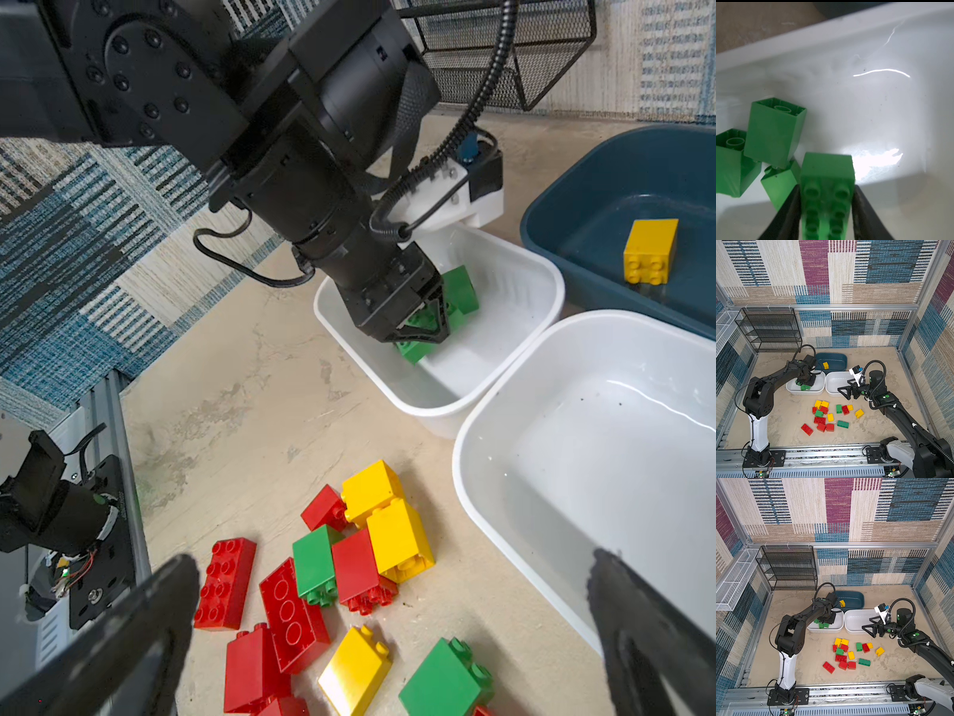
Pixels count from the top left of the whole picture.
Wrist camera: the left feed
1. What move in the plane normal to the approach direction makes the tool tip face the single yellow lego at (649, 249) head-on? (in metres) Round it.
The alignment correction needed for the single yellow lego at (649, 249) in the gripper's own frame is 0.21 m right and 0.01 m up.
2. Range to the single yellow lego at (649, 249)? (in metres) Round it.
Along the camera's viewing axis, the single yellow lego at (649, 249) is 0.33 m out.
